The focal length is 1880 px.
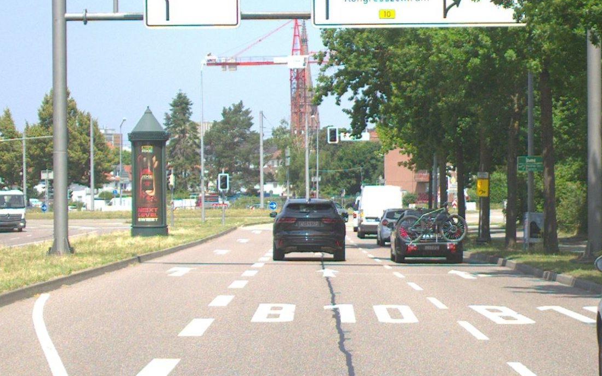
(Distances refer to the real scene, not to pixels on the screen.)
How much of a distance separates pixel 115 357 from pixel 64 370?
1466mm

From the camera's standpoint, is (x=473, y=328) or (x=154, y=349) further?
(x=473, y=328)

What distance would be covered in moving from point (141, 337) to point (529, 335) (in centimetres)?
434

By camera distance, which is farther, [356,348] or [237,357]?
[356,348]

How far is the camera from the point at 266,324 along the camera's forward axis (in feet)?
74.3

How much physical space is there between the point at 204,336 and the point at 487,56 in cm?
2683

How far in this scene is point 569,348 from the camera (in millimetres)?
19364

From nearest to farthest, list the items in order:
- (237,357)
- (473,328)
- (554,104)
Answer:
(237,357) < (473,328) < (554,104)

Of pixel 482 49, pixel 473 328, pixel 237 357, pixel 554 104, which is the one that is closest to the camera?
pixel 237 357

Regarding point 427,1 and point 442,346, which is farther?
point 427,1

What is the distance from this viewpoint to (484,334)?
21210 mm

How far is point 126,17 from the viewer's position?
4355 centimetres

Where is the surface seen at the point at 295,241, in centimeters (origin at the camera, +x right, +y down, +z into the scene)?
(-13, 138, 4833)

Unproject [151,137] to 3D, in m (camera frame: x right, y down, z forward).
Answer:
(-6.17, -2.08, 77.77)

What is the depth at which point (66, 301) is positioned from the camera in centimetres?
2696

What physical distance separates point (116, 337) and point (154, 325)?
1993 mm

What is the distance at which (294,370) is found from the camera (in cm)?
1674

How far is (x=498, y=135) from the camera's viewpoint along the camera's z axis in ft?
224

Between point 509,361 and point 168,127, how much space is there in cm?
6093

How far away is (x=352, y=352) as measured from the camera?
1861 cm

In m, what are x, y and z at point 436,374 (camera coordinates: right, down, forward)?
(1.19, 1.62, 16.45)

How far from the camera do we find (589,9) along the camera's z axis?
1390 inches

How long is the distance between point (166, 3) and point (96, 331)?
75.3 feet
